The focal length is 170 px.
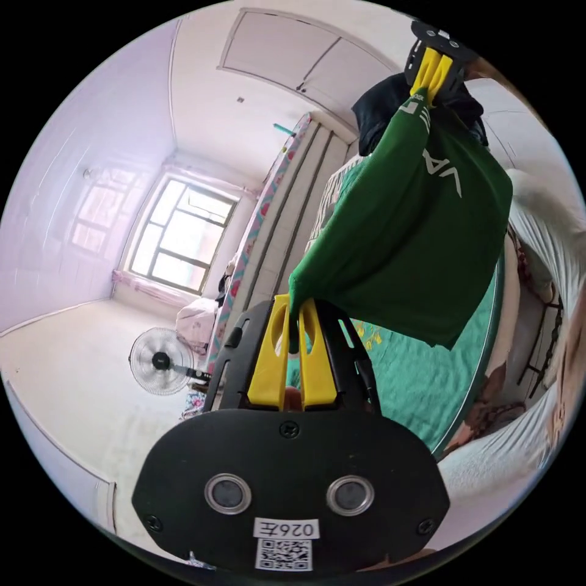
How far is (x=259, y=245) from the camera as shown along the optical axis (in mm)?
1557

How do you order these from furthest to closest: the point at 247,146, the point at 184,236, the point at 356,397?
the point at 184,236, the point at 247,146, the point at 356,397

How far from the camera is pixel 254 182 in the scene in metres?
3.114

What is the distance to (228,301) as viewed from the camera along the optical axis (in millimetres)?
1517

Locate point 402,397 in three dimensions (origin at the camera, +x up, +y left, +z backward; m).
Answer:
(-0.248, -0.269, -0.337)

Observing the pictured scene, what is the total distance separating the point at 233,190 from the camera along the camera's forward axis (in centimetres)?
303.2

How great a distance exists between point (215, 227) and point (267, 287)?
247.3cm

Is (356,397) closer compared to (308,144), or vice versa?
(356,397)

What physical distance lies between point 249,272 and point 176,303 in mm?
2264

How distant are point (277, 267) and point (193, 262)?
94.37 inches

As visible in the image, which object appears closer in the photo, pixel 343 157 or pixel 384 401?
pixel 384 401

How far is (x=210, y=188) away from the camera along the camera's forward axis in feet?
9.575

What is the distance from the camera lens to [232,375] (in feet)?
0.222

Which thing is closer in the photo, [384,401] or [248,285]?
[384,401]

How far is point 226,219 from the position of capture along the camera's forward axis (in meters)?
3.263

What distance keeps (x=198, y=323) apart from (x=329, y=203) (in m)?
2.307

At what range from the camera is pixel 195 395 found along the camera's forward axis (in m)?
1.291

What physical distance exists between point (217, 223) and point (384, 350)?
3735 mm

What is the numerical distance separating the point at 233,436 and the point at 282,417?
18 millimetres

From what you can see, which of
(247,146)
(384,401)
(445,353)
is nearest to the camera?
(445,353)

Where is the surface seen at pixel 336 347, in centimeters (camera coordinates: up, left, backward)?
(-2.4, -2.0, -8.1)

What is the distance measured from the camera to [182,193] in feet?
9.001

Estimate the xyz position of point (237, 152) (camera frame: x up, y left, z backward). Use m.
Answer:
(2.680, 1.063, -2.375)
